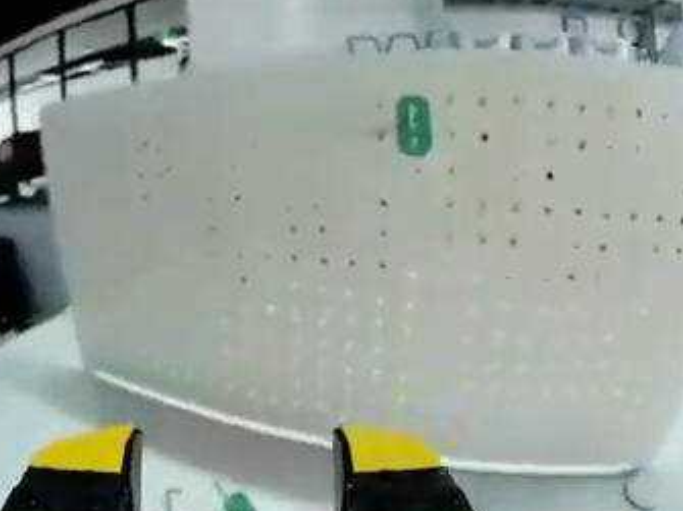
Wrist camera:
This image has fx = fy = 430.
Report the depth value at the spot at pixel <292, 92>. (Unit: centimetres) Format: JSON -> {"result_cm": 32.2}
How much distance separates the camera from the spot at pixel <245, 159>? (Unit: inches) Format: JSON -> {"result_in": 13.8}
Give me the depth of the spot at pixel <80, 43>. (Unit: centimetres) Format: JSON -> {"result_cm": 352.8}
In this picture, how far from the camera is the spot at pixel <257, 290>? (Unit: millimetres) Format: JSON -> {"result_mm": 387}
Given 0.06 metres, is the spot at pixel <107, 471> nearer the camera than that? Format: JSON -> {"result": false}
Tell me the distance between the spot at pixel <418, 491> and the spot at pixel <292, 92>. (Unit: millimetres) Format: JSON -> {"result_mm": 306}
